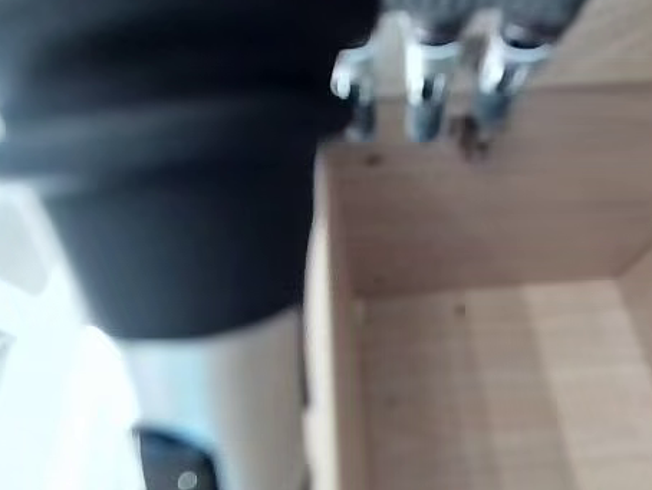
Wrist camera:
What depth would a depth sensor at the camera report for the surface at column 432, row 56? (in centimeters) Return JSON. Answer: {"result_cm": 17.5}
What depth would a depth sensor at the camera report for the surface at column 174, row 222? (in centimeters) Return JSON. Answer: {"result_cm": 6.7}
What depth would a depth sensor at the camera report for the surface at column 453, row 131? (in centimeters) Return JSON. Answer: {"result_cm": 34.6}
